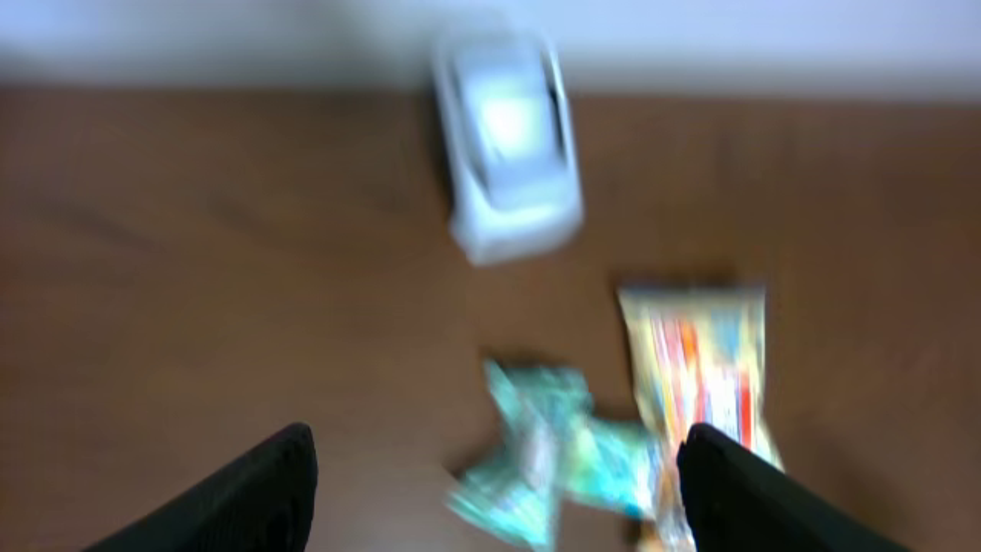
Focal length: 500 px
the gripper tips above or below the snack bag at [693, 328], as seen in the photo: below
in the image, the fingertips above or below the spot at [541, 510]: above
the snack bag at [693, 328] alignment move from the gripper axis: right by 15.3 cm and down by 13.1 cm
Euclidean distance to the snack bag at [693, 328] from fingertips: 32.5 cm
